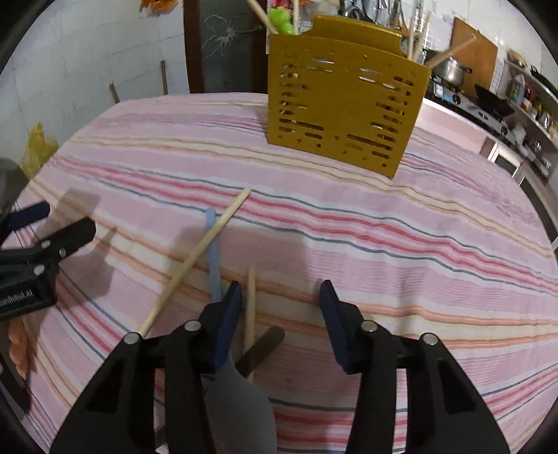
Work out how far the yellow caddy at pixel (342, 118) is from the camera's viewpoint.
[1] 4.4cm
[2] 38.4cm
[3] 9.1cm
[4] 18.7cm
4
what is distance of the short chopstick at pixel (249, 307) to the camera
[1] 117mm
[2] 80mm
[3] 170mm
1
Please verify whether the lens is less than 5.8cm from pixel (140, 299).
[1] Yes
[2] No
2
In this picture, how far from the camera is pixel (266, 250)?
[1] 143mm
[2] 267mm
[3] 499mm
1
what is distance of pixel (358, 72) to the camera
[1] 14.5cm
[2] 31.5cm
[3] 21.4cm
1
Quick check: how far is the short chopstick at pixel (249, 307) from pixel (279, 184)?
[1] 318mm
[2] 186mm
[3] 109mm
3
